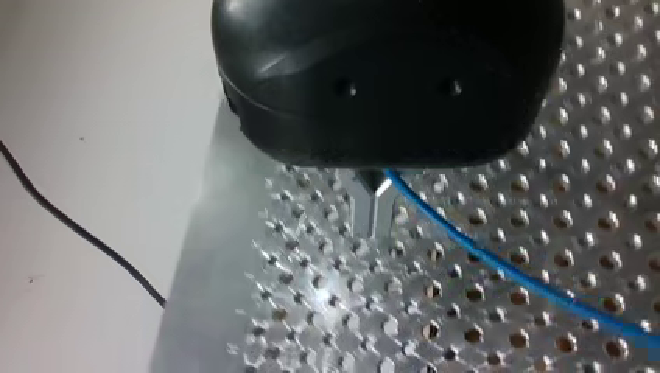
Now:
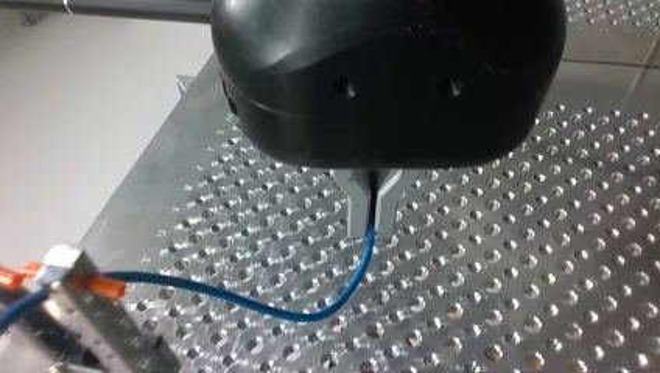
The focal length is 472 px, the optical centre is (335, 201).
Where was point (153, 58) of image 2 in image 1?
out of view
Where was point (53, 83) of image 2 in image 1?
out of view
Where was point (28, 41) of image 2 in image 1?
out of view
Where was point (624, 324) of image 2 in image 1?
out of view
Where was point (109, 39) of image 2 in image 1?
out of view
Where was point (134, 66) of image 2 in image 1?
out of view
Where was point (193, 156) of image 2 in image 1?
out of view
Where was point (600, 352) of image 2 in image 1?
out of view
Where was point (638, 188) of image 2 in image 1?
out of view
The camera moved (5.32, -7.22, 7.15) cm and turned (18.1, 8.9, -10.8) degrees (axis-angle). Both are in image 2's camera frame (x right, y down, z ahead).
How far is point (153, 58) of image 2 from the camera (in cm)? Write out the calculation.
Same point in image 1: out of view, so can't triangulate
Depth ≈ 170.5 cm
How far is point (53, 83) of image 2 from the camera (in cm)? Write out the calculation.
Same point in image 1: out of view, so can't triangulate
Depth ≈ 164.2 cm
